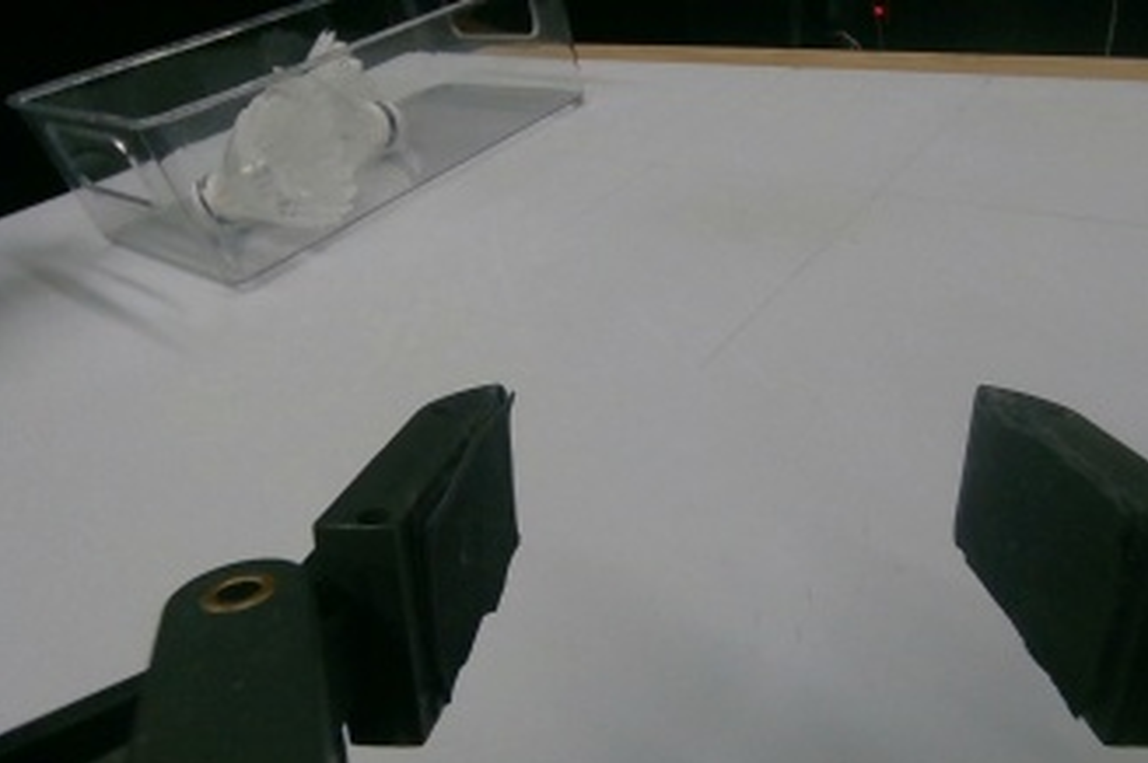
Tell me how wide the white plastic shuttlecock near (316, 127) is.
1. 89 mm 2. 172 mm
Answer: 1. 89 mm
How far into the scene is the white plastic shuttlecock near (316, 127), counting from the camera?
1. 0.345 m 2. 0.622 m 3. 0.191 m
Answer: 1. 0.345 m
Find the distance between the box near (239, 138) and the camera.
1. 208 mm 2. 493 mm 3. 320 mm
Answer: 3. 320 mm
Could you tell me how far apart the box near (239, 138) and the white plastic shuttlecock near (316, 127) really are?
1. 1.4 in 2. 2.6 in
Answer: 1. 1.4 in
